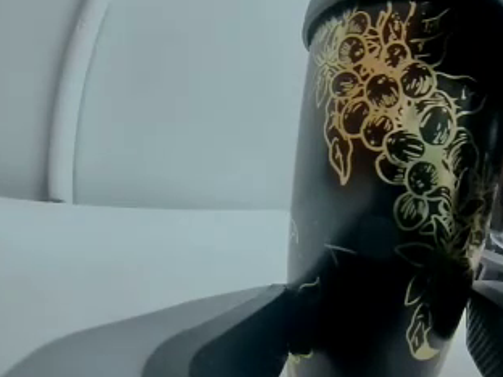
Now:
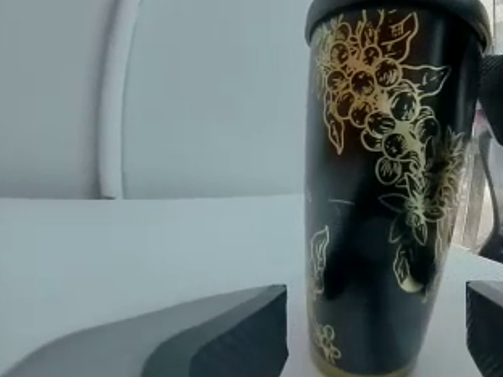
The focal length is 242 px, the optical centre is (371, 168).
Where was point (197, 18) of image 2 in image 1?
[171, 13]
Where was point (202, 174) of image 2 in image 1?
[160, 184]
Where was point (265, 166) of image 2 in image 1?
[229, 179]
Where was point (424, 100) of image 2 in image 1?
[462, 120]
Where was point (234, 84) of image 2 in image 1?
[203, 88]
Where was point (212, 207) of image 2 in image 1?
[168, 221]
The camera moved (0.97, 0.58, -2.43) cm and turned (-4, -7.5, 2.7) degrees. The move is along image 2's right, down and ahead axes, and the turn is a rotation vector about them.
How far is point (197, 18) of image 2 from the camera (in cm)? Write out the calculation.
Same point in image 1: (171, 13)
Lens distortion: too large to triangulate
Estimated depth ~ 36.6 cm
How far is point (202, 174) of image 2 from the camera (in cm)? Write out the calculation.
Same point in image 1: (160, 184)
Lens distortion: too large to triangulate
Estimated depth ~ 42.4 cm
